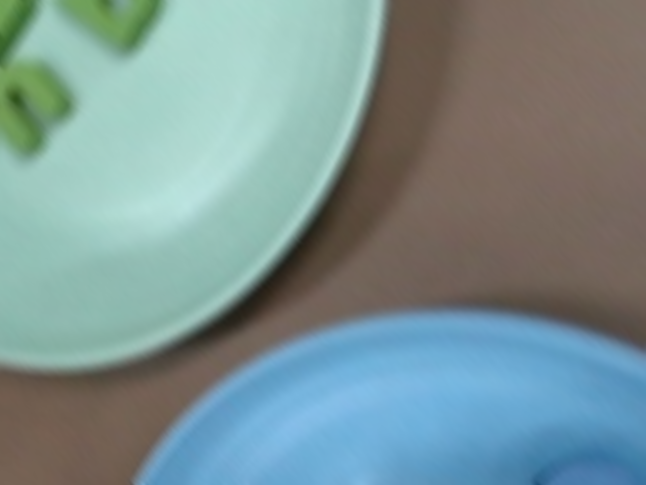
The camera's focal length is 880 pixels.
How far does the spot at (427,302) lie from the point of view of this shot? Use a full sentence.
The estimated depth of the spot at (427,302) from the camera is 23.7cm.
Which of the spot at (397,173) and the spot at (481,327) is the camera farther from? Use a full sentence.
Comparing the spot at (481,327) and the spot at (397,173), the more distant object is the spot at (397,173).
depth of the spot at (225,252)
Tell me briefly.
The spot at (225,252) sits 23.9cm from the camera.
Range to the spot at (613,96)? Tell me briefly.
The spot at (613,96) is at a depth of 22.3cm.
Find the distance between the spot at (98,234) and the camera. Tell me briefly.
The scene depth at the spot at (98,234) is 26.6cm.
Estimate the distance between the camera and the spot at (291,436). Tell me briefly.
The spot at (291,436) sits 24.0cm from the camera.
